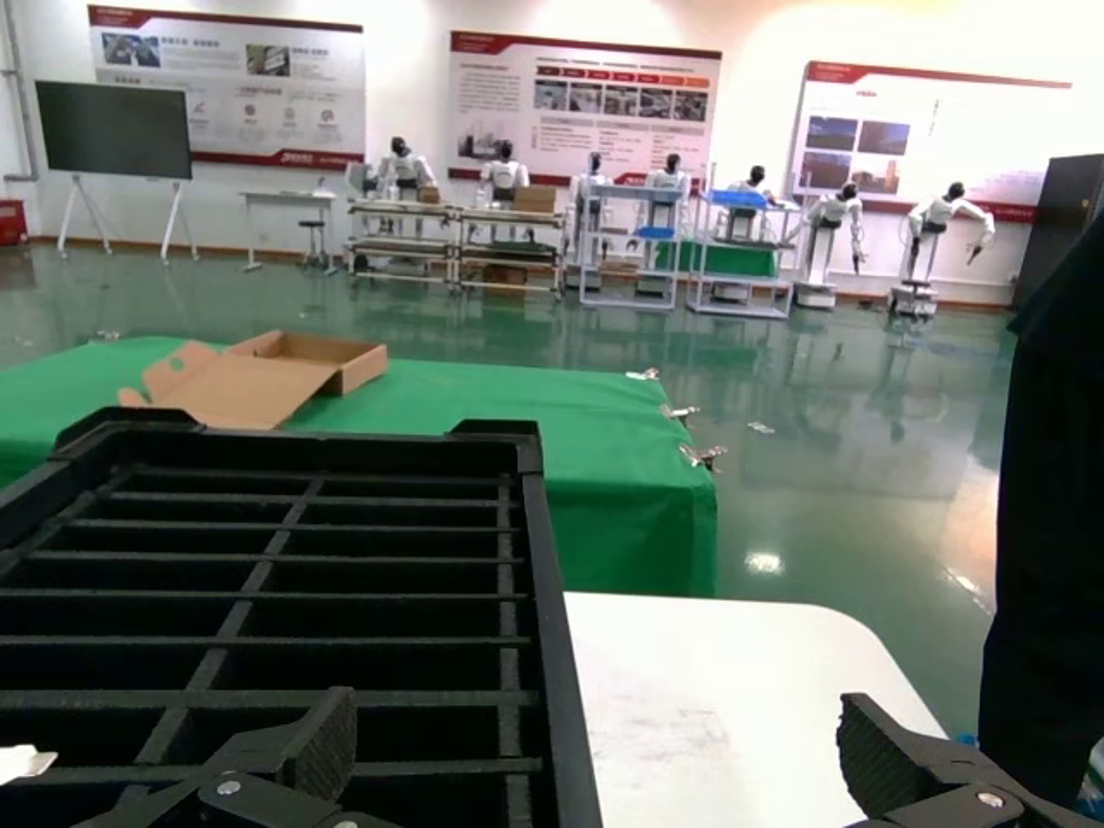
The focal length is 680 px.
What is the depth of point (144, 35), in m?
7.355
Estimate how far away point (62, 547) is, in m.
0.411
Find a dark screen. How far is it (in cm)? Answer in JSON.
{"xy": [112, 130], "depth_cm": 673.6}
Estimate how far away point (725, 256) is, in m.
6.720
